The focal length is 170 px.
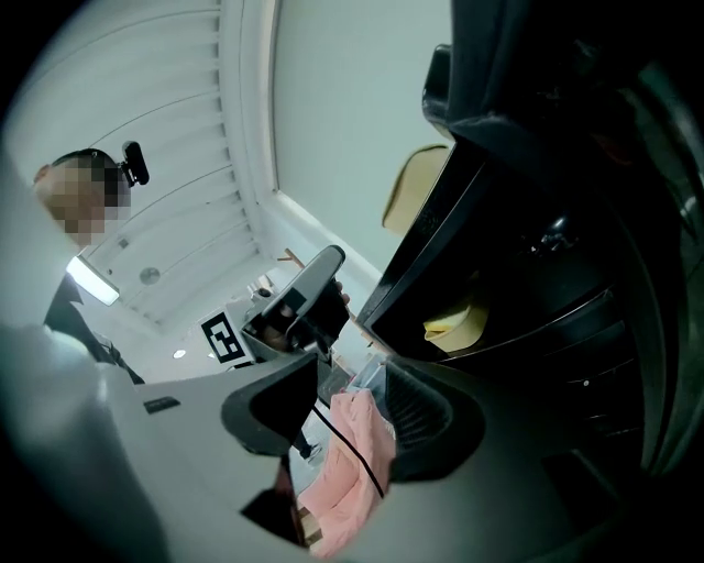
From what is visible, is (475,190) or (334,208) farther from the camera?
(334,208)

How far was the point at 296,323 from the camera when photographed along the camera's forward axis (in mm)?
189

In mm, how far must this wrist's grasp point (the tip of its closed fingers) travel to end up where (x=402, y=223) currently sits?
156

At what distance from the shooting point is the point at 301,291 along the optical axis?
0.188 m

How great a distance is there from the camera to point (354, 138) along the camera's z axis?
73.1cm

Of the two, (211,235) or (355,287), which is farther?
(211,235)

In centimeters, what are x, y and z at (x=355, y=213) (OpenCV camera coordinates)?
(2.1, -41.6, 105.9)

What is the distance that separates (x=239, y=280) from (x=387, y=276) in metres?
2.549

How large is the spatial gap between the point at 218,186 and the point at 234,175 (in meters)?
0.202

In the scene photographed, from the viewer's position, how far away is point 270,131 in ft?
3.353

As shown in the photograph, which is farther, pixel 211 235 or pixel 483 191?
pixel 211 235

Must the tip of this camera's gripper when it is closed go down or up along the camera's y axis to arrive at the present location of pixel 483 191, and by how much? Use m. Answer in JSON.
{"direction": "up", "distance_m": 0.107}

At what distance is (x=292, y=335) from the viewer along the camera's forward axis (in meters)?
0.191

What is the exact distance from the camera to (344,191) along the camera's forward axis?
3.291 ft

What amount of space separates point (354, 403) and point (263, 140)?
1.938 meters

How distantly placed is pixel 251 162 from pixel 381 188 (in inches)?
49.04

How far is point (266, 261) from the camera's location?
2.360 meters

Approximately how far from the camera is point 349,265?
1207mm

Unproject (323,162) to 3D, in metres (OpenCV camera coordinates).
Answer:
(-0.188, -0.751, 0.957)

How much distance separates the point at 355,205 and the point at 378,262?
42.9cm

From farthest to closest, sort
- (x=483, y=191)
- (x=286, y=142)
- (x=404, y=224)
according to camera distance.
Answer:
1. (x=286, y=142)
2. (x=404, y=224)
3. (x=483, y=191)

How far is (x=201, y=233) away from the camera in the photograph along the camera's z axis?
1.432 m

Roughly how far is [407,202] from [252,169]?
1719 millimetres

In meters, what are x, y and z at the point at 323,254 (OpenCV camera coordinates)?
(-0.034, -0.027, 0.196)

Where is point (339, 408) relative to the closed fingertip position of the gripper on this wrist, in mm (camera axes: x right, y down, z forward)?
(-70, 709, 705)

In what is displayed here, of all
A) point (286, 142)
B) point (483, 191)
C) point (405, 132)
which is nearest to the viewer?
point (483, 191)

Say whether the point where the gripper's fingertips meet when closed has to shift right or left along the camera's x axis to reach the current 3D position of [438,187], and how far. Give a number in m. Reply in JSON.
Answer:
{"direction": "right", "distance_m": 0.067}
